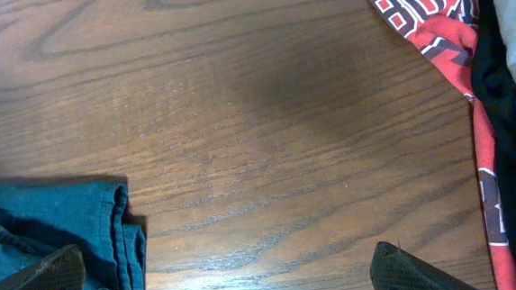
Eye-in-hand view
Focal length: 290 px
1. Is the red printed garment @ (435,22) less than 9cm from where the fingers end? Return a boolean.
false
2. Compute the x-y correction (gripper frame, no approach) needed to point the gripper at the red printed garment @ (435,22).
Right: 14.2cm, up: 7.5cm.
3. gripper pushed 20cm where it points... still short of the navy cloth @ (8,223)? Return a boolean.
false
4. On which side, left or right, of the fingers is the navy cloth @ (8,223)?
Left.
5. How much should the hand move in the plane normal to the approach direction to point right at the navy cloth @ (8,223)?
Left: 20.1cm, down: 9.3cm.
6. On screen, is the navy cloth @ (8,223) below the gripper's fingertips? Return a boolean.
False.
